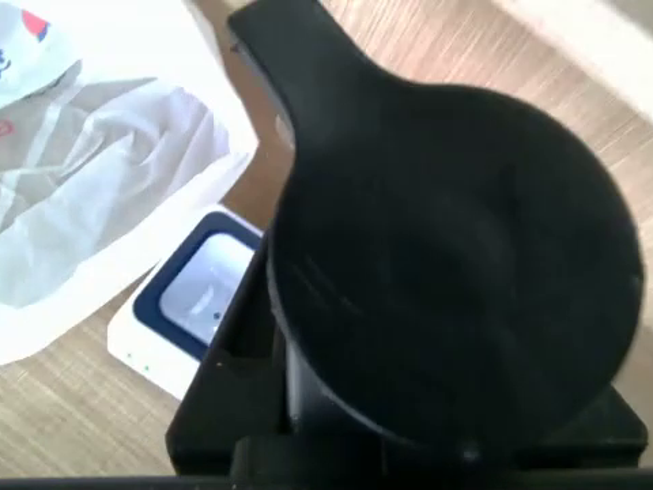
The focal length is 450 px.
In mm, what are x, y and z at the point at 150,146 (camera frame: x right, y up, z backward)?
(-150, 84, -376)

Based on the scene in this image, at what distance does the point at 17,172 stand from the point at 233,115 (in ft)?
0.567

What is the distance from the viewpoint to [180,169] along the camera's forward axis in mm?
369

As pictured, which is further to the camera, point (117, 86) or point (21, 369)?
point (117, 86)

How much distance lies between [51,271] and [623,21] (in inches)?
14.64

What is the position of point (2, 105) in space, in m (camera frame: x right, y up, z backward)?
(-0.259, 0.111, -0.350)

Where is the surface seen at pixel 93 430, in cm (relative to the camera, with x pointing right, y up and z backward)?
(-15.1, -12.0, -28.5)

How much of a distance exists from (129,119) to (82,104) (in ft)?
0.139

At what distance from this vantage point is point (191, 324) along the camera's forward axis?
27.0 centimetres

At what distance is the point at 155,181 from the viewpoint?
1.191 feet

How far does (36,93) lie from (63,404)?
0.253m

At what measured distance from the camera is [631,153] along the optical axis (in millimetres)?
361

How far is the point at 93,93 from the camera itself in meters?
0.385

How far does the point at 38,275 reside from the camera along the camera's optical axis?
302 millimetres

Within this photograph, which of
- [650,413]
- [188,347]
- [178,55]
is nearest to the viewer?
[188,347]

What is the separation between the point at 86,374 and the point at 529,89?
408 mm

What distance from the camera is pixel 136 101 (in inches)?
15.32

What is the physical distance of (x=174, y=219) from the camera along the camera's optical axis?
11.83 inches

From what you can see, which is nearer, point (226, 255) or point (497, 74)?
point (226, 255)

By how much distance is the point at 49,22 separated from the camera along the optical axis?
337 mm

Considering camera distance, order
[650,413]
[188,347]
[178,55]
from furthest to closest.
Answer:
[650,413], [178,55], [188,347]

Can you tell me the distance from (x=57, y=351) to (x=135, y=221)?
107 millimetres

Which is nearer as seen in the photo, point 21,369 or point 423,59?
point 21,369
